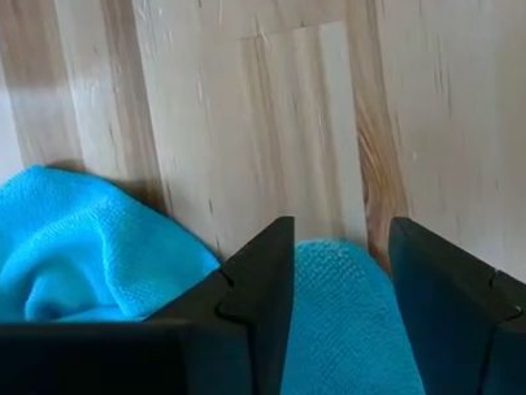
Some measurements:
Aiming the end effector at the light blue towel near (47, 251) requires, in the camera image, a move down.
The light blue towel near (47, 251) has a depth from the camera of 19.8 centimetres.
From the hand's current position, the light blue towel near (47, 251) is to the left.
